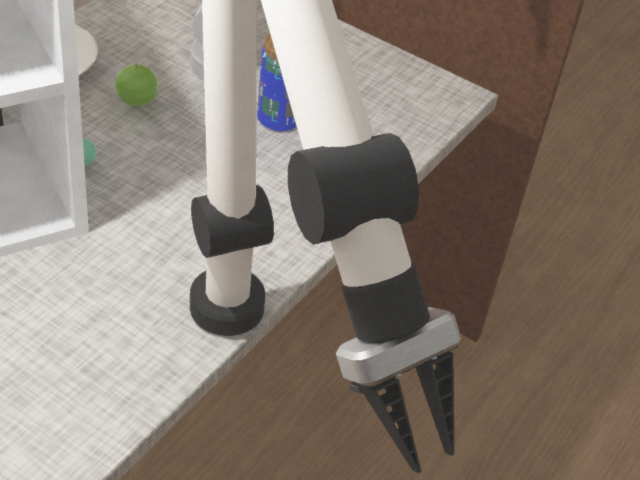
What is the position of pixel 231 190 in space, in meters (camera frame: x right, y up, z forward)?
(-0.099, 0.055, 1.234)

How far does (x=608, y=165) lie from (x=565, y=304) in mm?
573

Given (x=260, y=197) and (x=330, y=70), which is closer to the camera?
(x=330, y=70)

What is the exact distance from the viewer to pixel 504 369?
8.182 feet

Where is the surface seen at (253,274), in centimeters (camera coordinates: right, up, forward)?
(-8.4, -4.4, 140.3)

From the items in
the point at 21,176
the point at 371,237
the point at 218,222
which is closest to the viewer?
the point at 371,237

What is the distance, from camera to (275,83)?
5.238 ft

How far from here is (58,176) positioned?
146.3 centimetres

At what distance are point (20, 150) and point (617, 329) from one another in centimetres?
158.5

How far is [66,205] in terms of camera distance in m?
1.47

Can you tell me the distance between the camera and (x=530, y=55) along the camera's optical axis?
6.643 ft

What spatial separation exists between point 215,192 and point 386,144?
0.44m

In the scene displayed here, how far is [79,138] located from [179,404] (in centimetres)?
34.9

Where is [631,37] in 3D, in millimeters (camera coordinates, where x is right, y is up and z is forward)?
(993, 646, 3524)

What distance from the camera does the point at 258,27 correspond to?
185.3 centimetres

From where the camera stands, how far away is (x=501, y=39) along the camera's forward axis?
2.04m

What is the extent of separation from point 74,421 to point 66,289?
0.20 metres

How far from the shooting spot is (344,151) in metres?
0.82

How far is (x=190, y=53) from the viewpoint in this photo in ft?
5.70

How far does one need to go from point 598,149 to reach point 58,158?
6.602 ft

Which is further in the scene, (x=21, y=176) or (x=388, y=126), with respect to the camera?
(x=388, y=126)

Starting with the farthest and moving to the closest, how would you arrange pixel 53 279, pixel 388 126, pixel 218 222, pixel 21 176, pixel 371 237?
1. pixel 388 126
2. pixel 21 176
3. pixel 53 279
4. pixel 218 222
5. pixel 371 237
